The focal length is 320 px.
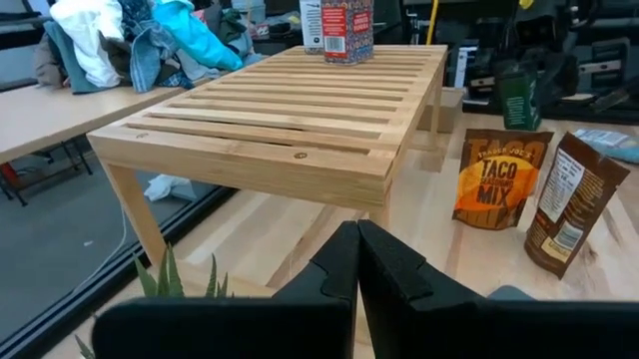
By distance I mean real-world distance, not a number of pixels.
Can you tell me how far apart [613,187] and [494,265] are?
133 millimetres

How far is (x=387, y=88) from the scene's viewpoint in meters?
0.325

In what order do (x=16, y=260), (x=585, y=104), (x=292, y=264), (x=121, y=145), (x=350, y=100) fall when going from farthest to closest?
(x=16, y=260) → (x=585, y=104) → (x=292, y=264) → (x=350, y=100) → (x=121, y=145)

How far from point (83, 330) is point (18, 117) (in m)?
1.064

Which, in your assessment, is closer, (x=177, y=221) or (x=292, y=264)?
(x=292, y=264)

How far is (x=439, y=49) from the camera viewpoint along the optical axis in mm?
478

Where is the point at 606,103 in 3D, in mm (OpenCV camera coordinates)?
(531, -151, 598)

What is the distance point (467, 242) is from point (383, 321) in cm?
34.3

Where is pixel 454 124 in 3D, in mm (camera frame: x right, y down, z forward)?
(258, -116, 628)

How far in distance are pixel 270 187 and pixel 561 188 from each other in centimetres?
28.3

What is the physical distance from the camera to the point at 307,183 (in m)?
0.203

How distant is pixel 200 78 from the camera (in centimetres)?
129.6

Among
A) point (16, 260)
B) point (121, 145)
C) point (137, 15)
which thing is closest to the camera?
point (121, 145)

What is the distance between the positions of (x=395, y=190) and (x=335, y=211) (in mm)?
98

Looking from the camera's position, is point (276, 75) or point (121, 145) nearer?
point (121, 145)

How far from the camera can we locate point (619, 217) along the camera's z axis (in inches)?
15.28

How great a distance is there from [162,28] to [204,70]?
0.202 metres

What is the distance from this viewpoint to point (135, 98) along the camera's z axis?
110.2cm

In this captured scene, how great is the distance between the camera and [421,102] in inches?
11.38

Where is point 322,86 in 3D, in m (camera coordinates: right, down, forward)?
(0.001, -0.105, 0.347)

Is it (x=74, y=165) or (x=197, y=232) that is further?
(x=74, y=165)

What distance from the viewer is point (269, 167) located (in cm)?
20.9

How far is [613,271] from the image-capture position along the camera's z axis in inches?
12.90
